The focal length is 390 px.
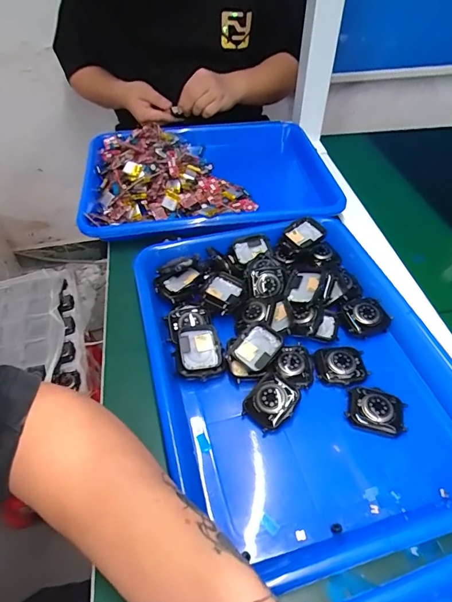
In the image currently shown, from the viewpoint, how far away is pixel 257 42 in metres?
0.86

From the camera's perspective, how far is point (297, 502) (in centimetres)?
28.5

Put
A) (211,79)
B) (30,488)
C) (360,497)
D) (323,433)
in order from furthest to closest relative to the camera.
1. (211,79)
2. (323,433)
3. (360,497)
4. (30,488)

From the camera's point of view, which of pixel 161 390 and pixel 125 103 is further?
pixel 125 103

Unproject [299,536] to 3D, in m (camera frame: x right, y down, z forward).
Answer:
(0.051, 0.164, 0.270)

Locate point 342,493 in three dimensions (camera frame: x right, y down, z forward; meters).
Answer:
(0.087, 0.143, 0.289)

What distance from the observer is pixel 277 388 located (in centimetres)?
32.4

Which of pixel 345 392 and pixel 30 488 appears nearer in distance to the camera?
pixel 30 488

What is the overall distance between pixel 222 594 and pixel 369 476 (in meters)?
0.16

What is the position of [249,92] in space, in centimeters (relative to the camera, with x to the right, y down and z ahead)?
(4.7, -41.5, 77.2)

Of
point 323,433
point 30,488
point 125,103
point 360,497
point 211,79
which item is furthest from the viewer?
point 125,103

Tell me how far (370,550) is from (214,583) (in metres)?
0.11

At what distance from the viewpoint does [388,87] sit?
1.17m

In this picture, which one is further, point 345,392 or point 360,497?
point 345,392

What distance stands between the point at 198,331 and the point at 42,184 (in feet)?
3.92

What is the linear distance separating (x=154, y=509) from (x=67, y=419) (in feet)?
0.31

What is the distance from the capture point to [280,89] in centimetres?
81.4

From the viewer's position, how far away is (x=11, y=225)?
135.9cm

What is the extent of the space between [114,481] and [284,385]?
0.15 meters

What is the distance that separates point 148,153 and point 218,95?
280mm

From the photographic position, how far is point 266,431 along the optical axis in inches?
12.41

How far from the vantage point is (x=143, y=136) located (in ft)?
1.81

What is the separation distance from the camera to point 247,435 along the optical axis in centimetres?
31.5
